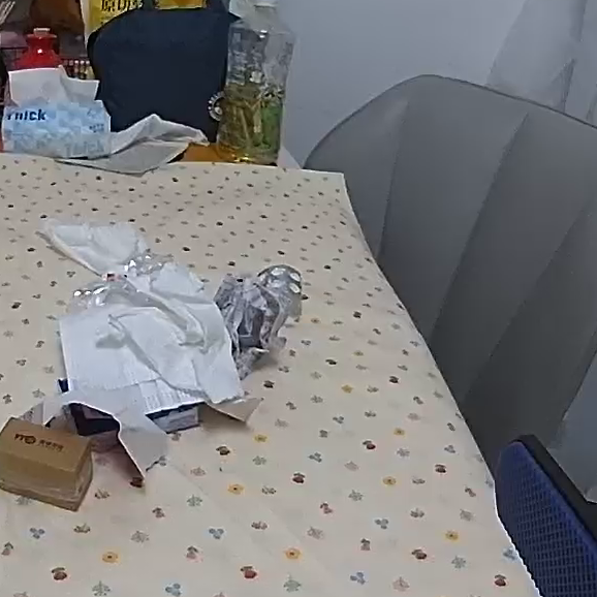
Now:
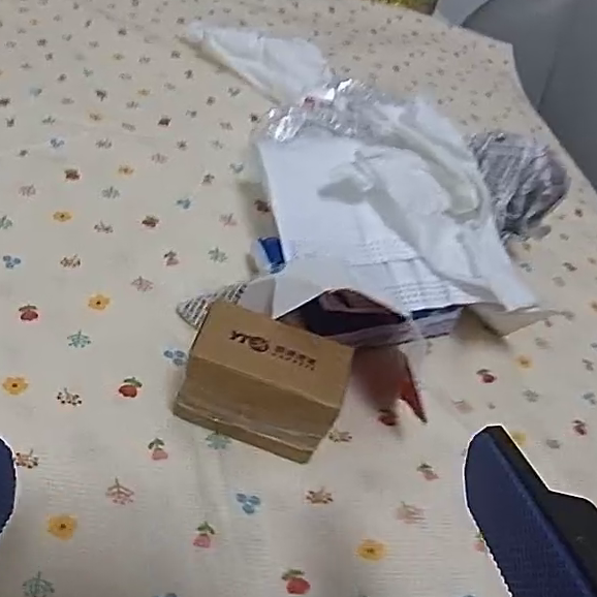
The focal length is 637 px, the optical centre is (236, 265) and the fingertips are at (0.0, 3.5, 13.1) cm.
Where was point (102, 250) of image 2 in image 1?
out of view
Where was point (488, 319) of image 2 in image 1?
[224, 412]
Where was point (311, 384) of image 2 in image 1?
[58, 459]
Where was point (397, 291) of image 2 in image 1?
[142, 402]
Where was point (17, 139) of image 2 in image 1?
out of view
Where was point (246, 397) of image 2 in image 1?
[27, 471]
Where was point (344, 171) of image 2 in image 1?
[107, 329]
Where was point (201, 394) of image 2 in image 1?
[6, 473]
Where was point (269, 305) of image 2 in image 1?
[40, 418]
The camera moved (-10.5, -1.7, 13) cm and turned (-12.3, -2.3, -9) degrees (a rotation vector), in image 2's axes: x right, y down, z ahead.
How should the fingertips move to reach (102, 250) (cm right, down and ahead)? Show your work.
Match in image 1: out of view, so can't triangulate
Estimated depth ≈ 24.6 cm
Right of the camera = (x - centre x) · depth / focal length = (102 - 236) · 24.6 / 637 = -5.2 cm
Down from the camera = (y - centre y) · depth / focal length = (250 - 265) · 24.6 / 637 = -0.6 cm
From the fingertips = (right, down, depth) - fingertips = (-5.2, -0.6, 24.6) - (0.0, 3.5, 13.1) = (-5.2, -4.1, 11.5) cm
Would closing now pinch that exact spot? no
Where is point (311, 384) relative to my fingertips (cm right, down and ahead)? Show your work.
Match in image 1: (58, 459)
Lens distortion: too large to triangulate
Estimated depth ≈ 17.8 cm
Right of the camera = (x - centre x) · depth / focal length = (311 - 236) · 17.8 / 637 = 2.1 cm
Down from the camera = (y - centre y) · depth / focal length = (384 - 265) · 17.8 / 637 = 3.3 cm
From the fingertips = (right, down, depth) - fingertips = (2.1, 3.3, 17.8) - (0.0, 3.5, 13.1) = (2.1, -0.2, 4.7) cm
Would closing now pinch that exact spot? no
